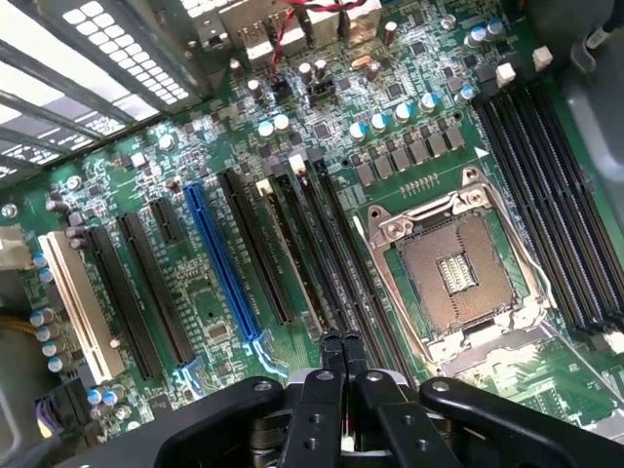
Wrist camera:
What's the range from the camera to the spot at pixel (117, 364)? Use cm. about 21.1cm
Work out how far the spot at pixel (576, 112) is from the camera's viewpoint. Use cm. about 20.6cm
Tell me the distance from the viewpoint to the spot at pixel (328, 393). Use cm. about 10.0cm
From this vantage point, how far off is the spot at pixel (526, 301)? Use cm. about 20.8cm
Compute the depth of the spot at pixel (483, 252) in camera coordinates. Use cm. about 20.8cm
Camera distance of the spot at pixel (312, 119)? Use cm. about 21.4cm
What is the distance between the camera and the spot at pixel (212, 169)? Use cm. about 21.7cm
